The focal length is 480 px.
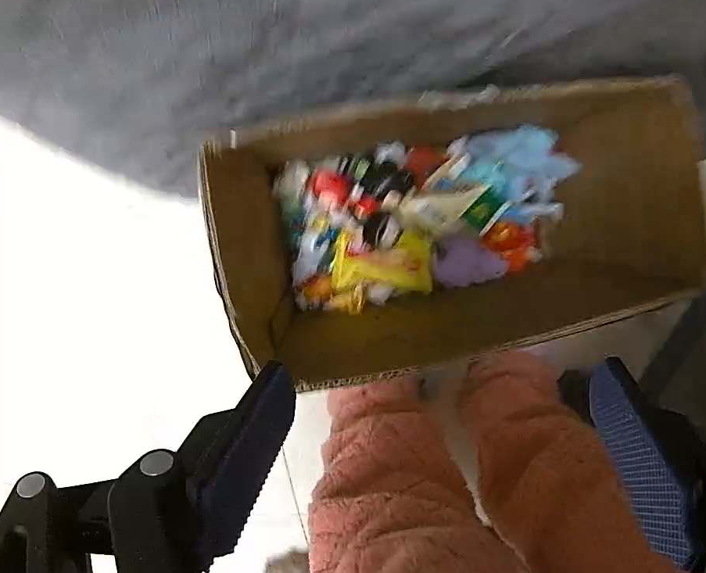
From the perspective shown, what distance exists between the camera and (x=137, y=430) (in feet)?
2.458

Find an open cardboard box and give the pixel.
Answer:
(637, 177)

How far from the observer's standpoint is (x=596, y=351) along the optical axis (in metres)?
0.698

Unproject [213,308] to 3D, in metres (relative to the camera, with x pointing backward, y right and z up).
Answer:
(-0.717, -0.215, -0.035)

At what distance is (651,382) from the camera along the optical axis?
1.971ft

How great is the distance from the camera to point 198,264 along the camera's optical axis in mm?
704

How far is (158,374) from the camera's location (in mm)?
732

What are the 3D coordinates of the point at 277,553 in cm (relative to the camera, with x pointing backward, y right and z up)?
(-79.2, -16.0, -49.2)

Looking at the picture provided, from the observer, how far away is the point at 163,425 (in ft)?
2.457

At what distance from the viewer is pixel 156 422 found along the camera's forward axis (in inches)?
29.44

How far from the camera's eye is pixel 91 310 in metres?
0.708
